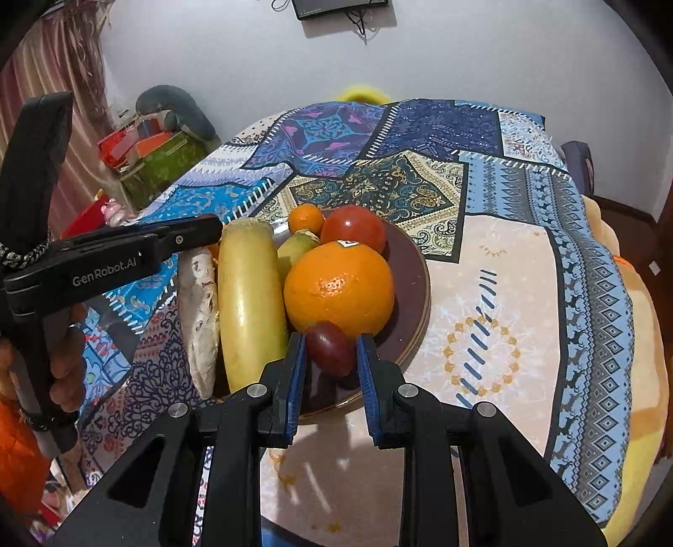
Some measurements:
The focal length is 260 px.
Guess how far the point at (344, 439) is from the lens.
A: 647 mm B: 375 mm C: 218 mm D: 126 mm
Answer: D
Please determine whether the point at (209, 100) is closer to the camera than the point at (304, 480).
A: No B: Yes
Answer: A
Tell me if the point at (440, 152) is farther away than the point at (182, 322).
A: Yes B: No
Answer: A
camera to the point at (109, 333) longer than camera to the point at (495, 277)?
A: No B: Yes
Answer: B
